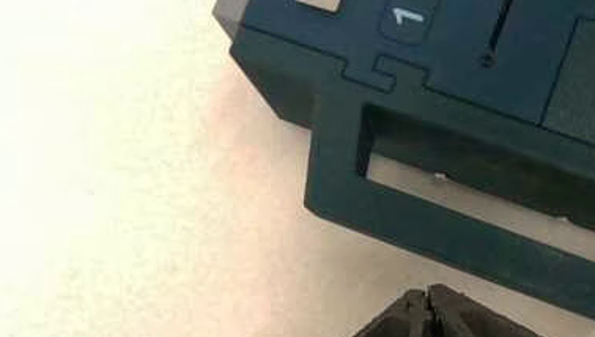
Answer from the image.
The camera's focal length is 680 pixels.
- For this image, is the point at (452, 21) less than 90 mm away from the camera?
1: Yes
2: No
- 2
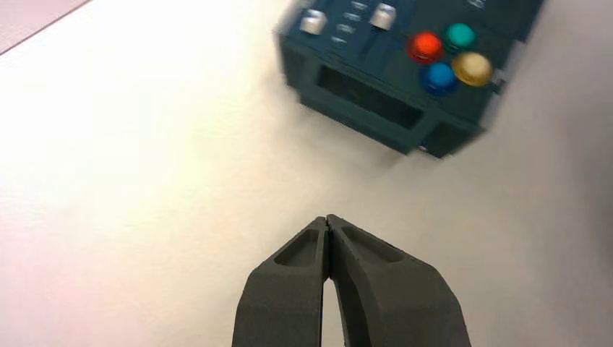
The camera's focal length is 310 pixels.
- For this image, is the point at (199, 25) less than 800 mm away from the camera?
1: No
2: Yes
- 2
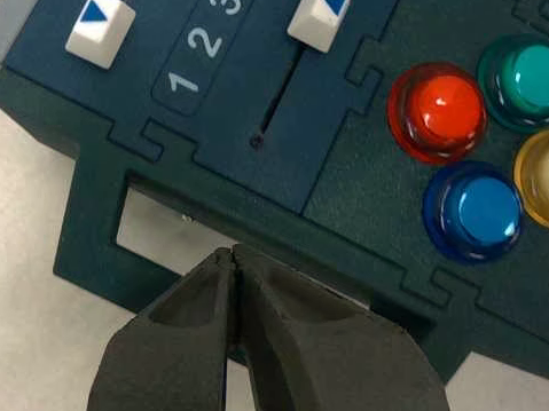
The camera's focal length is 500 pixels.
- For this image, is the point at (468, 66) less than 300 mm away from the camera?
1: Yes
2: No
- 1
